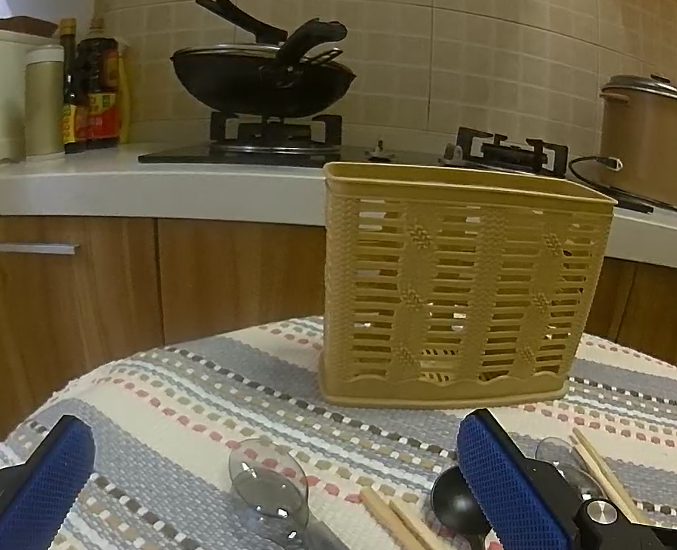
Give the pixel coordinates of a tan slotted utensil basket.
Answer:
(462,284)
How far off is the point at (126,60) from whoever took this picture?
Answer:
92.8 cm
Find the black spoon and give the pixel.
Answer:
(455,502)
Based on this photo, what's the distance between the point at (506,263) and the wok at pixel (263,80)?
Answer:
48.5 cm
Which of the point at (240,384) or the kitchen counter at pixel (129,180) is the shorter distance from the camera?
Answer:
the point at (240,384)
